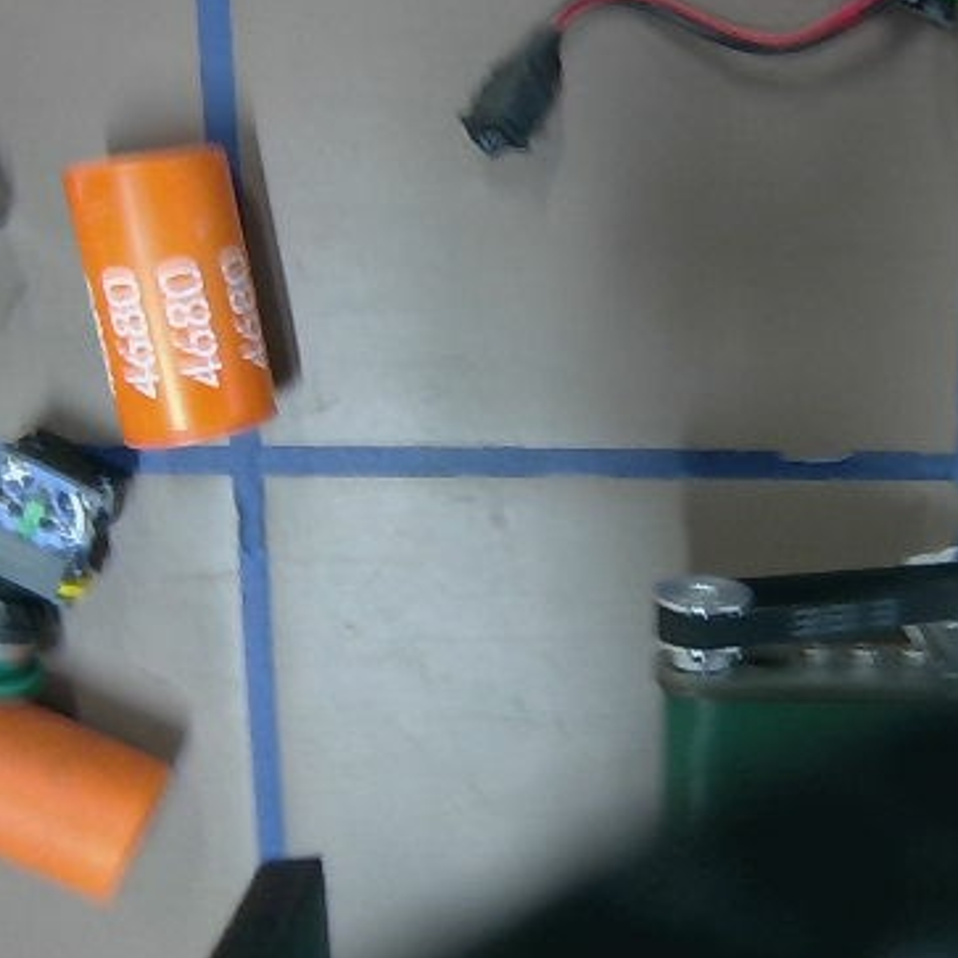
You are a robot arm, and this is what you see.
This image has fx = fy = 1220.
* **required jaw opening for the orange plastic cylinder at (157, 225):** 45 mm.
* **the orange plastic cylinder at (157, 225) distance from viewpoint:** 349 mm.
